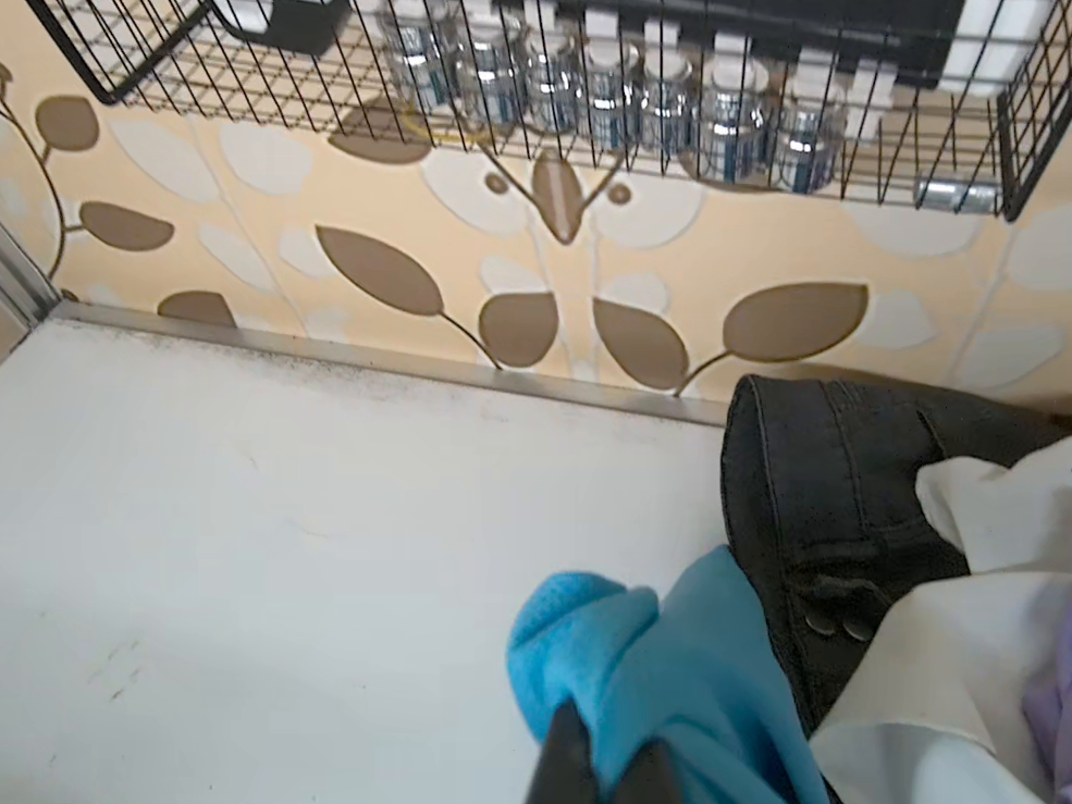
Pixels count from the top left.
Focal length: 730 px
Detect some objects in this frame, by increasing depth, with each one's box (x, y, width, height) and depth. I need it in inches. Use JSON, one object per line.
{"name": "small glass vial", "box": [775, 51, 70, 143], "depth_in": 9.2}
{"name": "small glass vial", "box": [695, 34, 78, 152], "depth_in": 9.5}
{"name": "small glass vial", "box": [639, 21, 59, 138], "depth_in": 9.9}
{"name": "small glass vial", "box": [584, 10, 58, 143], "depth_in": 9.9}
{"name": "small glass vial", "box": [521, 1, 63, 134], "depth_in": 10.3}

